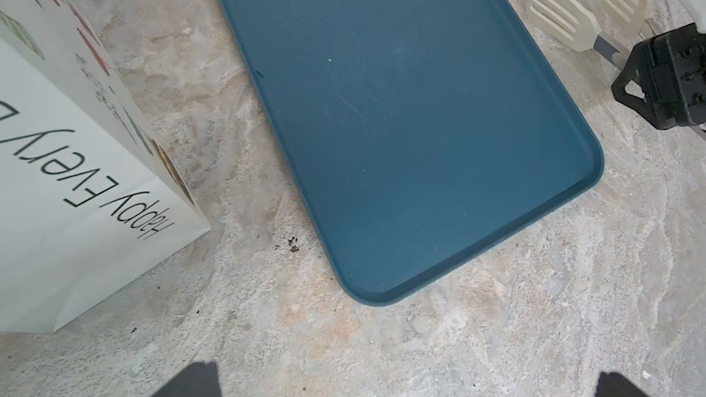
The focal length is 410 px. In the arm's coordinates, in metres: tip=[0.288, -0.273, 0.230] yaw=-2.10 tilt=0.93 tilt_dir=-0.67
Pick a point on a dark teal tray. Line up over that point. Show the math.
Dark teal tray: at (437, 142)
Where the gripper would land: (347, 368)
Gap right in the picture ≈ 0.070 m
Gap up in the picture ≈ 0.168 m
Picture right, in the arm's axes = (cos(yaw), sin(yaw)) = (cos(-2.10), sin(-2.10)) = (-0.505, -0.863)
Picture up, in the arm's axes = (-sin(yaw), cos(yaw)) = (0.863, -0.505)
Move = gap right * picture right + gap up * picture up = 0.070 * (-0.505, -0.863) + 0.168 * (0.863, -0.505) = (0.110, -0.145) m
New position = tip + move = (0.288, -0.273) + (0.110, -0.145) = (0.398, -0.418) m
Length of the move = sqrt(0.110^2 + (-0.145)^2) = 0.182 m
Lined up already (within 0.02 m)? 0.182 >= 0.02, so no
